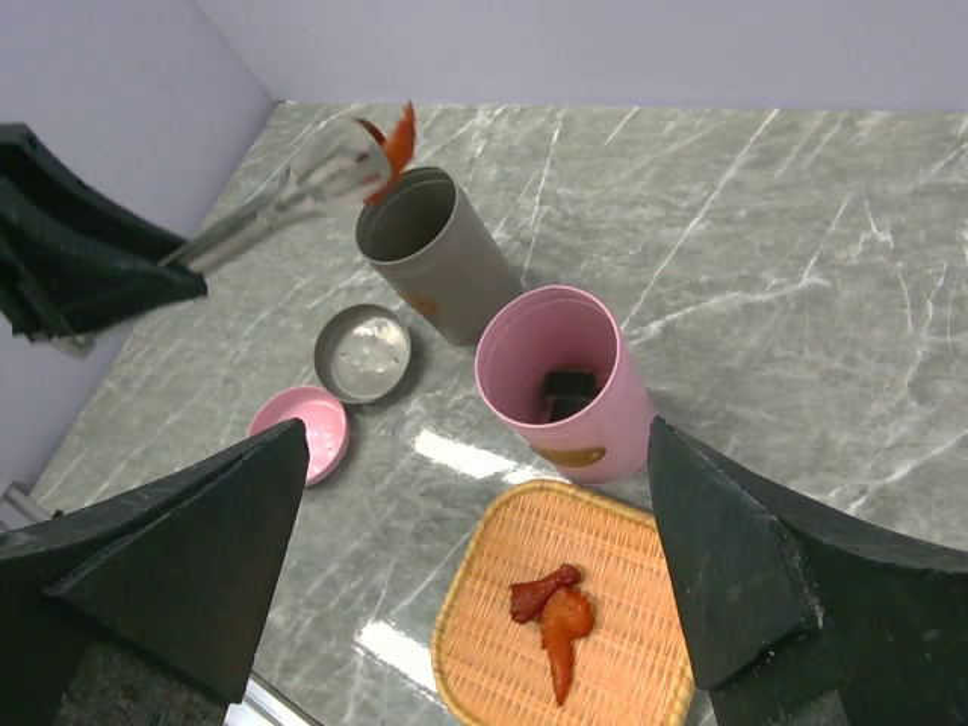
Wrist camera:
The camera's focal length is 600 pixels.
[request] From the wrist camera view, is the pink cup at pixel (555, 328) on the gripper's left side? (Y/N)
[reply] N
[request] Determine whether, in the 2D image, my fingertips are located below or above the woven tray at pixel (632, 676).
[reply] above
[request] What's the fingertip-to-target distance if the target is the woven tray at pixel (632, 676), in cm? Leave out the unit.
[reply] 36.5
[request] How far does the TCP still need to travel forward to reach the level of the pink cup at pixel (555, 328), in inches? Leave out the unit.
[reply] 9.4
